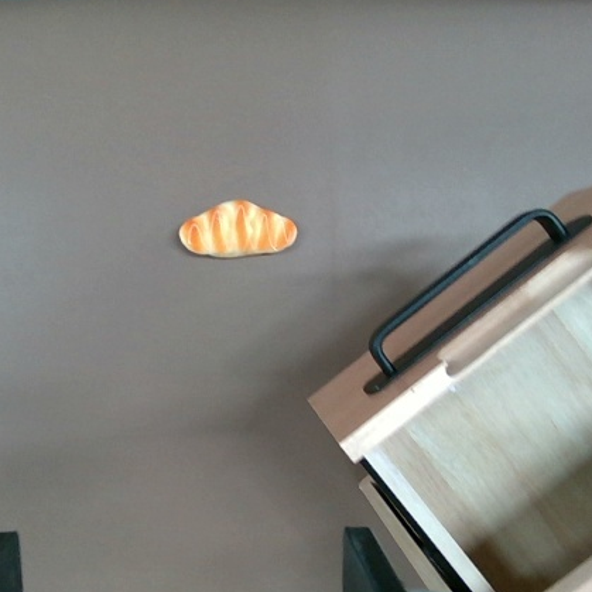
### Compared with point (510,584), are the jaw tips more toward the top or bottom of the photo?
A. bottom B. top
B.

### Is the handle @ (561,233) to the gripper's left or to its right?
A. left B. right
B.

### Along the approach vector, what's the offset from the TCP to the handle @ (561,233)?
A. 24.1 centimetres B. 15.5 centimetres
A.

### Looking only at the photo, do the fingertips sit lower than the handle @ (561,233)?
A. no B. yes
B.

